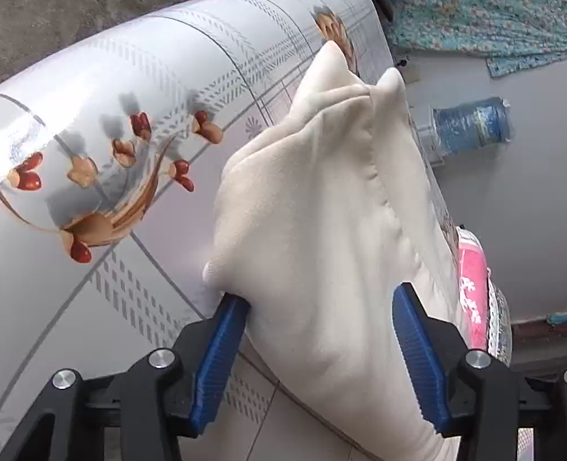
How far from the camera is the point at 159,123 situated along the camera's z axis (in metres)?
0.12

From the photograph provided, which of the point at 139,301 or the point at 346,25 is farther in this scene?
the point at 346,25

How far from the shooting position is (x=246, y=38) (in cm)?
17.5

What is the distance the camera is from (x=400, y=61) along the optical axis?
1.55 m

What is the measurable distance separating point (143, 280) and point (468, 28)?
1.80 meters

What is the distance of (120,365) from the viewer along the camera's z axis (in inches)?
3.59

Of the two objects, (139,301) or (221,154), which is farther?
(221,154)

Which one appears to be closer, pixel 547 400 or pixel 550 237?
pixel 547 400

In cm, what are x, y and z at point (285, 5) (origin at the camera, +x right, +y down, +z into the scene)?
(-0.2, -17.4, 22.7)

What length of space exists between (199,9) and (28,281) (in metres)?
0.18

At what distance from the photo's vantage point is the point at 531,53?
1.22 meters

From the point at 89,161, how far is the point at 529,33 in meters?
1.89

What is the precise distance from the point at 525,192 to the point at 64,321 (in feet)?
7.60

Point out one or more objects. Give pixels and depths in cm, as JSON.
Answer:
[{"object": "floral-clothed desk", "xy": [36, 281], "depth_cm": 7.6}]

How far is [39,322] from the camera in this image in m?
0.07

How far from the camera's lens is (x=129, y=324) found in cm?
9.8

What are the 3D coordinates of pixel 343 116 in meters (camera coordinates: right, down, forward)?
(0.032, -0.062, 0.179)

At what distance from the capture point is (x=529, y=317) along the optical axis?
2489 mm
